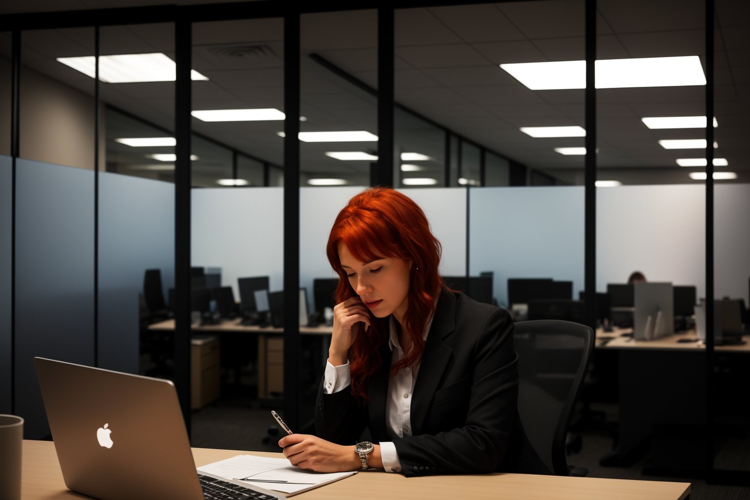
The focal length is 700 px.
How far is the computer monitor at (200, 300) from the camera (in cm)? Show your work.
Edge pixels: (201, 288), (201, 312)
True span: about 15.9 cm
Apparent span = 312 - 288 = 24 px
Distance from the camera = focal length * true span / apparent span = 700 * 15.9 / 24 = 463.8 cm
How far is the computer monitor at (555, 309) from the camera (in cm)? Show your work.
Edge pixels: (528, 309), (584, 312)
True span: about 35.7 cm
Apparent span = sqrt((584 - 528)^2 + (312 - 309)^2) = 56 px
Distance from the camera = focal length * true span / apparent span = 700 * 35.7 / 56 = 446.3 cm
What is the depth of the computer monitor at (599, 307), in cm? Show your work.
Edge pixels: (600, 292), (600, 322)
True span: about 25.3 cm
Apparent span = 322 - 292 = 30 px
Distance from the camera = focal length * true span / apparent span = 700 * 25.3 / 30 = 590.3 cm
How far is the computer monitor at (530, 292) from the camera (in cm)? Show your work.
Edge pixels: (507, 285), (552, 284)
True span: about 28.7 cm
Apparent span = sqrt((552 - 507)^2 + (285 - 284)^2) = 45 px
Distance from the camera = focal length * true span / apparent span = 700 * 28.7 / 45 = 446.4 cm
